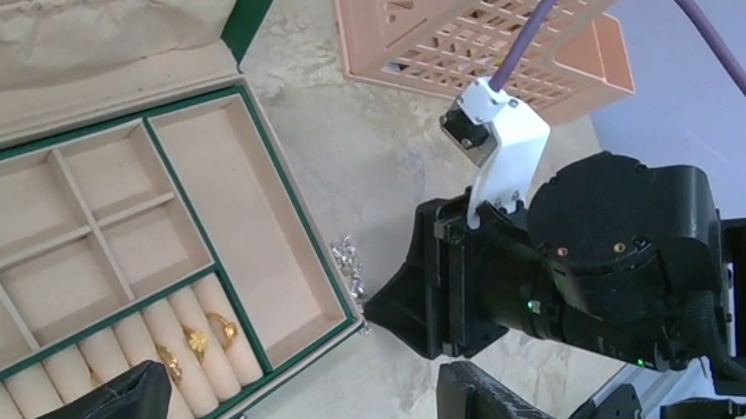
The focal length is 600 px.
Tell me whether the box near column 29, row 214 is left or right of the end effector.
left
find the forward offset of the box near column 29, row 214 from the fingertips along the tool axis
12.4 centimeters
